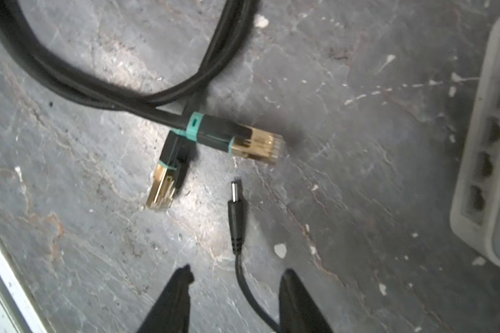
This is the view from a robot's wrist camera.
Q: How far forward, along the gripper's axis, is the black plug @ column 236, row 206 from the tips of the jaws? (Unit: cm) A rough figure will do. Don't use digits.
A: Five centimetres
